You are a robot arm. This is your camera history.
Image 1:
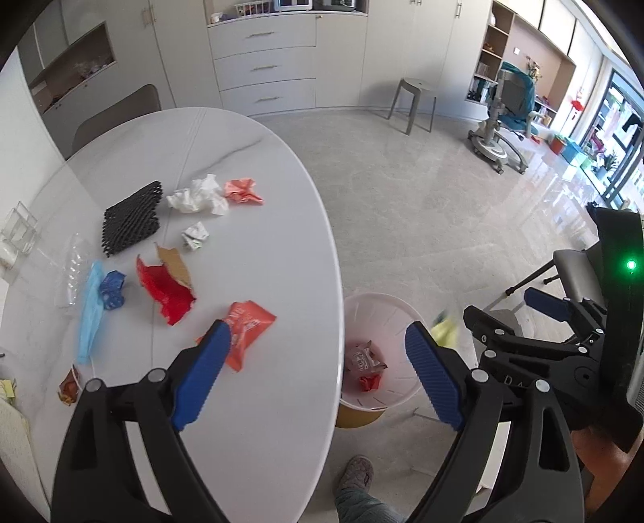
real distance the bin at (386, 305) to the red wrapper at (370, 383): 24.3 cm
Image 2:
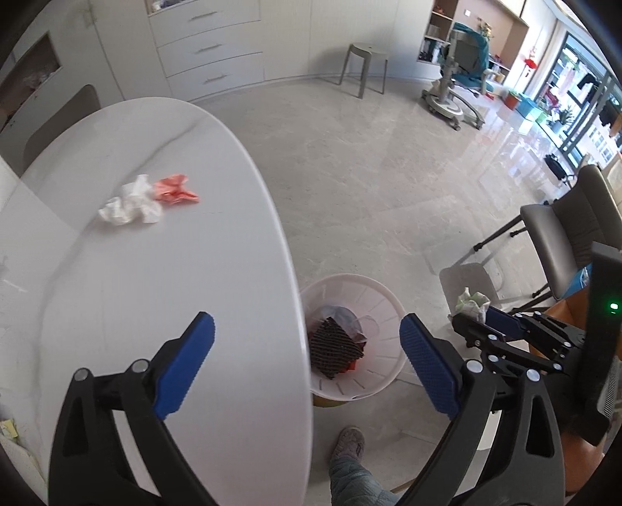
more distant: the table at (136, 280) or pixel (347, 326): pixel (347, 326)
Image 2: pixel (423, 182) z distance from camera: 129.2 cm
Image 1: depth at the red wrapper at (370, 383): 61.3 cm
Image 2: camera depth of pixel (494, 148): 156.9 cm
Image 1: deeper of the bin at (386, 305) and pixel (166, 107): pixel (166, 107)
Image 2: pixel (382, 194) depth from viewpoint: 123.1 cm
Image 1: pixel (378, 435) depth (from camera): 78.5 cm
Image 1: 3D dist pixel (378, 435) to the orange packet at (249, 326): 88.0 cm
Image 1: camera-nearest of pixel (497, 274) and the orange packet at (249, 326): the orange packet at (249, 326)
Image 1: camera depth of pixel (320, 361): 24.7 cm
